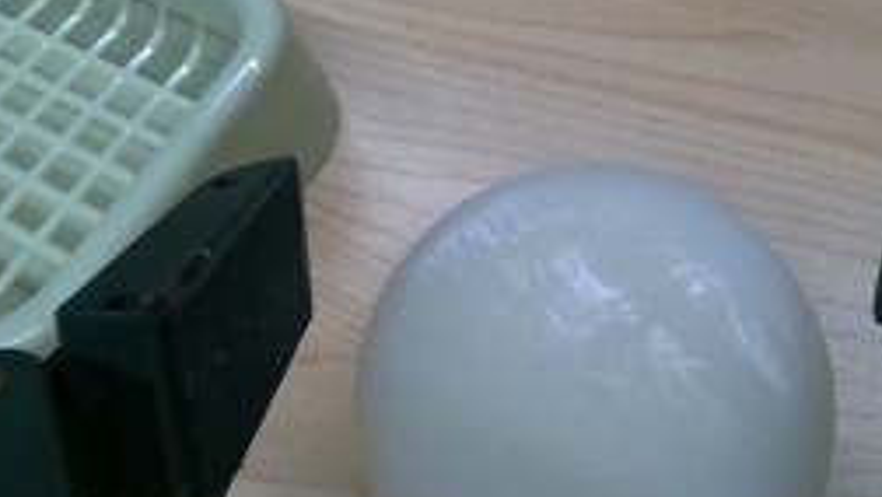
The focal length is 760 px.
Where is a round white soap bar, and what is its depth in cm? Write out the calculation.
Position in the image: (596, 397)
Edge pixels: (358, 381), (831, 381)
Apparent span = 831 - 358 = 473 px
Real span ≈ 6.2 cm
Depth = focal length · real span / apparent span = 760 · 6.2 / 473 = 10.0 cm
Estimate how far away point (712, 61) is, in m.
0.17
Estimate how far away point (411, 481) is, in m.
0.09
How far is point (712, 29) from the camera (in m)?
0.17
